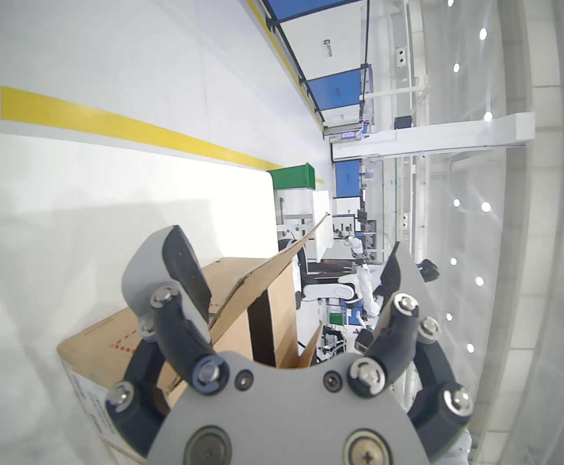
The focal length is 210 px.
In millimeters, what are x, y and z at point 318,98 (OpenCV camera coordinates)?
(613, -2671, 4115)

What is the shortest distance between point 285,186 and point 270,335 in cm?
197.5

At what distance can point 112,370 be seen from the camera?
17.1 centimetres

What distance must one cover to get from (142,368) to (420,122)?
7225mm

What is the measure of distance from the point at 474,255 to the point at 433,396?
712.8cm

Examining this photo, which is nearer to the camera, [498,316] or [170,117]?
[170,117]

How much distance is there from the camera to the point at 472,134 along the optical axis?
461.2 cm

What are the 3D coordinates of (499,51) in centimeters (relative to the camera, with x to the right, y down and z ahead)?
(442.5, -380.3, 373.2)

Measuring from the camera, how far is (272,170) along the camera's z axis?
7.366 ft

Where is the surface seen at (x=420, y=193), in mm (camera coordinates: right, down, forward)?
(3876, -1146, 6070)

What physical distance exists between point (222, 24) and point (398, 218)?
654.6 centimetres

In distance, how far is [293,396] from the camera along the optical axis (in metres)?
0.054

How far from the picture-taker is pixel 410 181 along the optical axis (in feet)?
20.545

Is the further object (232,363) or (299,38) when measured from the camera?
(299,38)

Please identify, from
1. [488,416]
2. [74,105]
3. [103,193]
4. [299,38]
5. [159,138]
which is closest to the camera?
[103,193]

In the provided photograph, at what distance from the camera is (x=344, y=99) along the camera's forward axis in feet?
13.596

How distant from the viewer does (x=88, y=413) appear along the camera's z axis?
0.206 m

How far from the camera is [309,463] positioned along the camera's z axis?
0.043m

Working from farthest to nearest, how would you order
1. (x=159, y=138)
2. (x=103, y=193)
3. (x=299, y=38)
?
(x=299, y=38)
(x=159, y=138)
(x=103, y=193)

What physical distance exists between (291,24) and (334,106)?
2.329 meters

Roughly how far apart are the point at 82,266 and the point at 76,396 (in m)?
0.143

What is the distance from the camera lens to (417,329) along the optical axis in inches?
2.95

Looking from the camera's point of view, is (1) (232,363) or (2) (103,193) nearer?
(1) (232,363)
